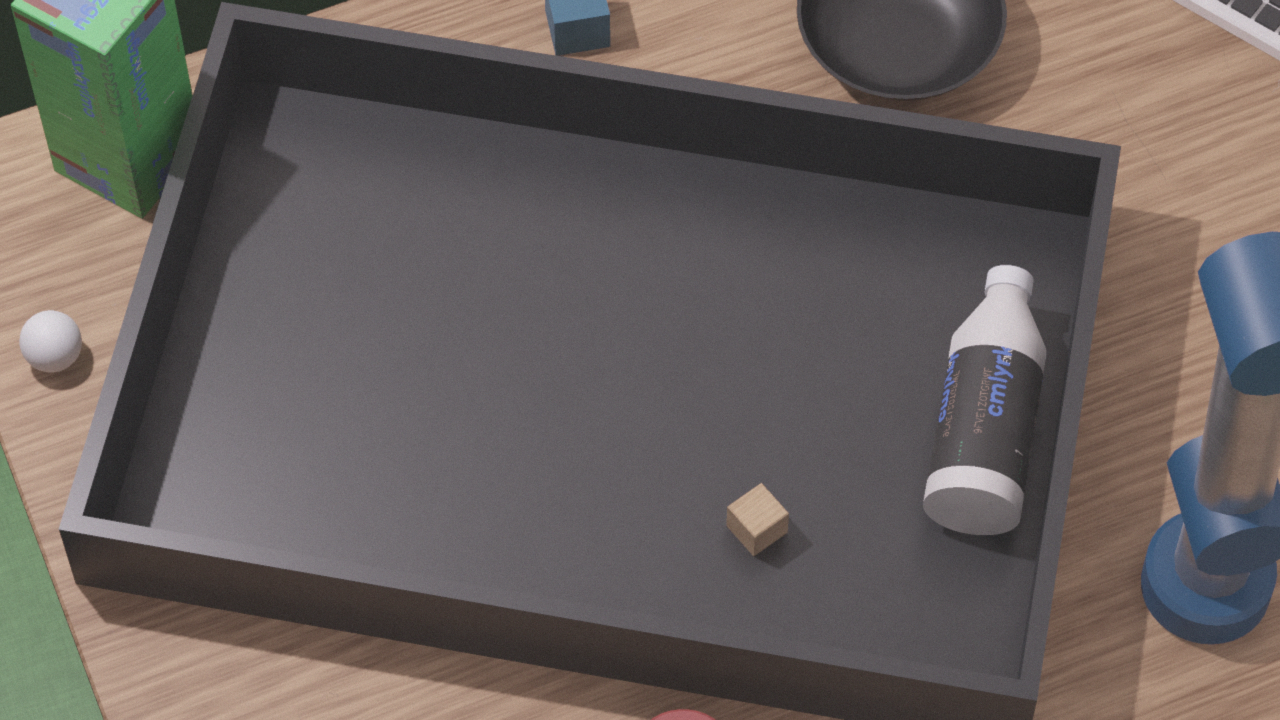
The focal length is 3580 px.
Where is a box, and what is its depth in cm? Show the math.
Pixel: (108, 91)
Edge pixels: (40, 116), (190, 87)
Span in pixels = √((190 - 40)² + (116 - 87)²) = 153 px
Actual span ≈ 9.8 cm
Depth = focal length × actual span / span in pixels = 3580 × 9.8 / 153 = 229.3 cm
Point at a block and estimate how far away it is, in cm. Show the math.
Pixel: (578, 25)
Edge pixels: (549, 28), (609, 28)
Span in pixels = 609 - 549 = 60 px
Actual span ≈ 4.2 cm
Depth = focal length × actual span / span in pixels = 3580 × 4.2 / 60 = 250.6 cm
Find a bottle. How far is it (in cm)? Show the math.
Pixel: (988, 411)
Edge pixels: (968, 533), (1012, 266)
Span in pixels = √((1012 - 968)² + (533 - 266)²) = 271 px
Actual span ≈ 18.0 cm
Depth = focal length × actual span / span in pixels = 3580 × 18.0 / 271 = 237.8 cm
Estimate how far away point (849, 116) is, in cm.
232.6
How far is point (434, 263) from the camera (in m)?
2.355
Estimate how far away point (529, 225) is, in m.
2.370
